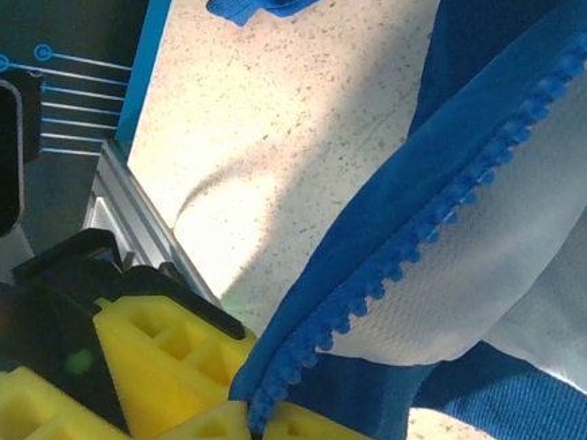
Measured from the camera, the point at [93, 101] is 57.8 centimeters away.
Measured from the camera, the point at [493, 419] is 23.8 centimeters away.
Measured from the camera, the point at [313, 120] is 34.0 centimeters away.
